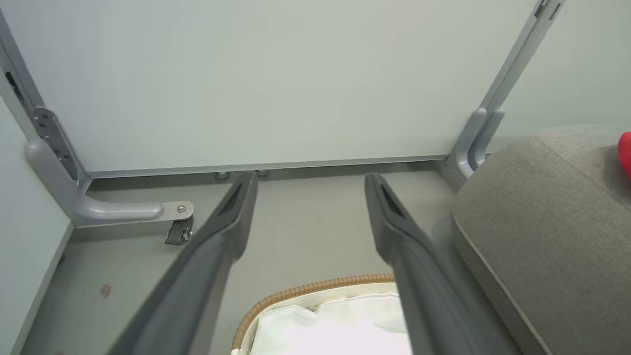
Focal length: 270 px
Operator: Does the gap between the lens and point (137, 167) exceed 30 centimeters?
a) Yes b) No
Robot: a) Yes
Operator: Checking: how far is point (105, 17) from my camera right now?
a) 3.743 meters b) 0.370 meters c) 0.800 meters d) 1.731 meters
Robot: b) 0.370 meters
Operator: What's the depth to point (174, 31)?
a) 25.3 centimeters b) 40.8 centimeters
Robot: b) 40.8 centimeters
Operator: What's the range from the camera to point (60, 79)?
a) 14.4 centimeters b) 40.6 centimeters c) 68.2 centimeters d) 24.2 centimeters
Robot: b) 40.6 centimeters
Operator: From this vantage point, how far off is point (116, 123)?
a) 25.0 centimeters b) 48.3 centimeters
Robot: b) 48.3 centimeters
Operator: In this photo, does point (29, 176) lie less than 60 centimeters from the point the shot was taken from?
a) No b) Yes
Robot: b) Yes
